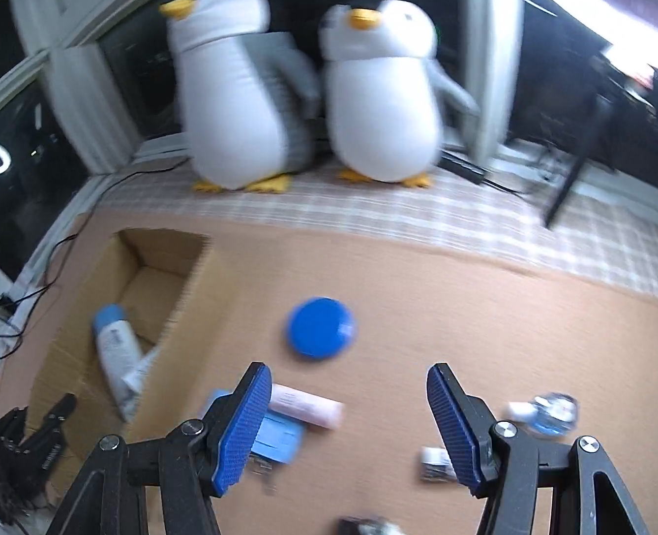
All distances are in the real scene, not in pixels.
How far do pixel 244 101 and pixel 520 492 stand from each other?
0.360m

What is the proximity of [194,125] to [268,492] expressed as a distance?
38.4cm

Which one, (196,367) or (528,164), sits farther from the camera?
(528,164)

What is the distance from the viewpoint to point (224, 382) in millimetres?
229

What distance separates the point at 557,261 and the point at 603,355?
0.106 metres

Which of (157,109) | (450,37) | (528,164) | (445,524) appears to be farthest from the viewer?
(157,109)

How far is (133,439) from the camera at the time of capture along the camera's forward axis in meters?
0.152

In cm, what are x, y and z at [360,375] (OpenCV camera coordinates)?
(2.3, 8.0, 21.5)

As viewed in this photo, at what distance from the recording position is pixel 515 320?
0.706 feet

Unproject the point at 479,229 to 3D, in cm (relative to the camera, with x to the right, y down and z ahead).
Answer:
(15.1, -4.1, 27.9)

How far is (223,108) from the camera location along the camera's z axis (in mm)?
287

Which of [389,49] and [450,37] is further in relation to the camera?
[450,37]

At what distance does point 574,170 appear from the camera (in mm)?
219

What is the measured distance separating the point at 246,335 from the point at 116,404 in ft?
0.529

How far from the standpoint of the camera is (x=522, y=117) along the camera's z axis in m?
0.289

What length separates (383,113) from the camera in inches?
10.29

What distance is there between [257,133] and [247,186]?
84 mm

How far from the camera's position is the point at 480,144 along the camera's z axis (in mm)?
317

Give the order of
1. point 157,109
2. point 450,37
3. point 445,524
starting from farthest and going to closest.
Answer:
point 157,109, point 450,37, point 445,524

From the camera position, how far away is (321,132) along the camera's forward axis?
14.38 inches

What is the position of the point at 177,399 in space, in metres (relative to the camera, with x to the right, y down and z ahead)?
(-0.123, 0.102, 0.205)

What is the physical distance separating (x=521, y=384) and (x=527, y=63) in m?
0.338

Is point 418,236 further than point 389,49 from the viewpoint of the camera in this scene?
Yes
